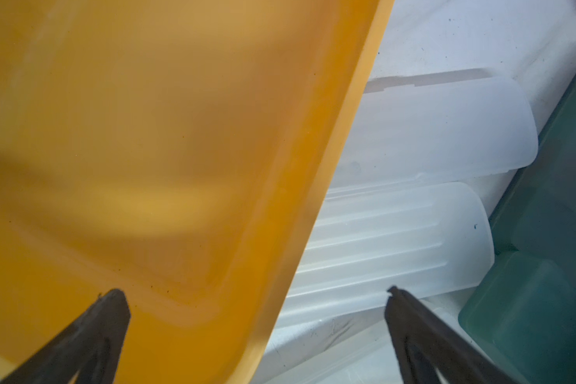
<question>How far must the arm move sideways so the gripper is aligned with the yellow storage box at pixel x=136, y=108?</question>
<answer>That's 10 cm left.</answer>
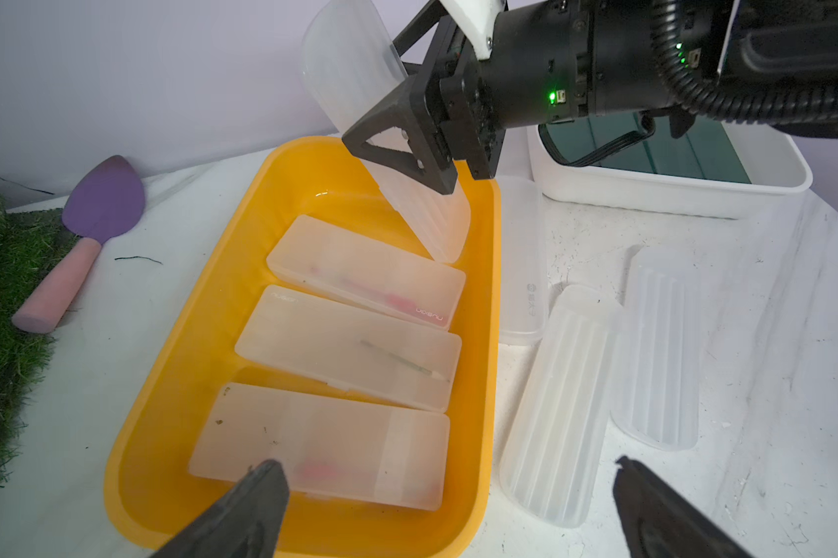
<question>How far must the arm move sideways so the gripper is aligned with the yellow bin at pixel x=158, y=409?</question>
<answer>That's 21 cm left.</answer>
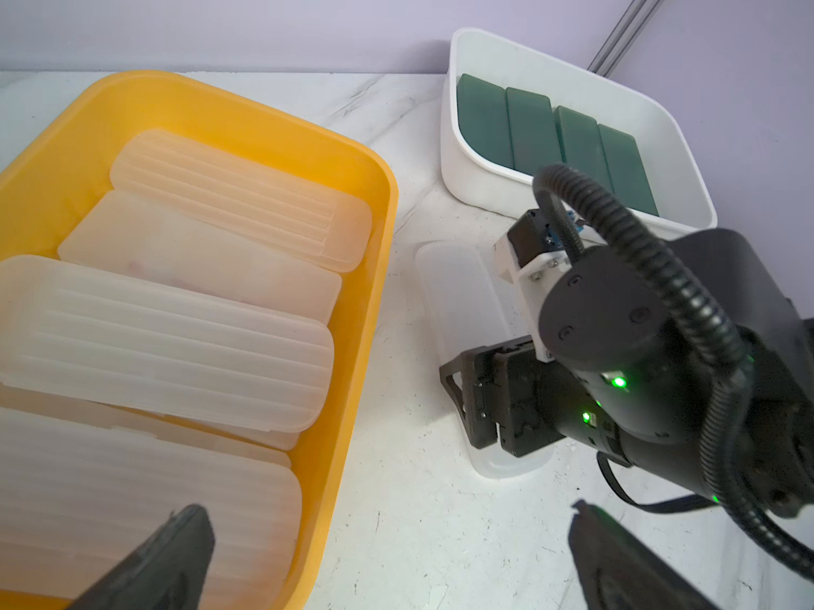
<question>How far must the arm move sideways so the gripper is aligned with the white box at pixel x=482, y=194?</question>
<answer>That's 10 cm right.</answer>
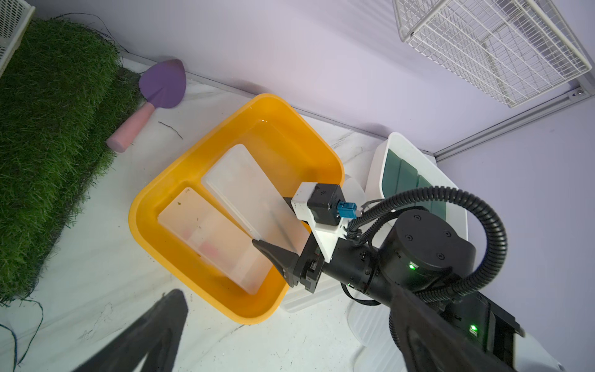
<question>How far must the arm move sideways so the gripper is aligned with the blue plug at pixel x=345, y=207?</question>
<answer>That's 5 cm right.</answer>
